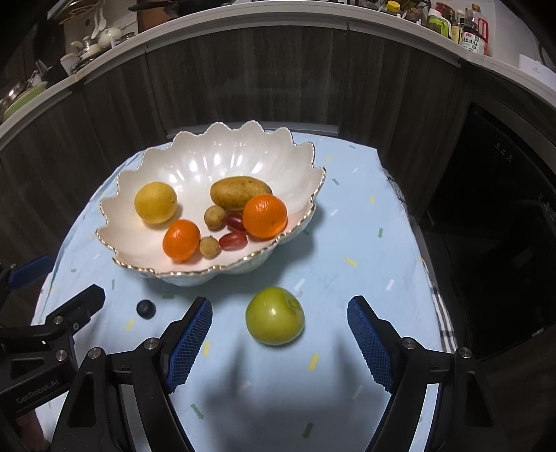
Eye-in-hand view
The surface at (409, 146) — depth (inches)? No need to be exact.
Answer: 23in
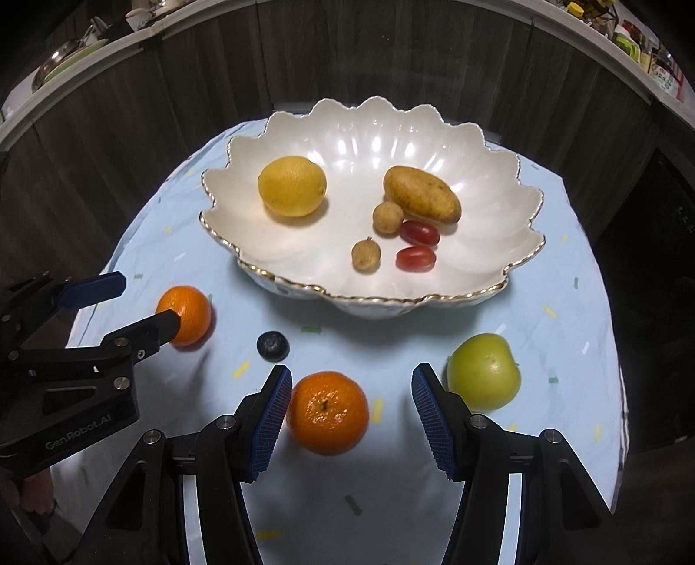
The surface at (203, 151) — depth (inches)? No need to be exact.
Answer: 12in
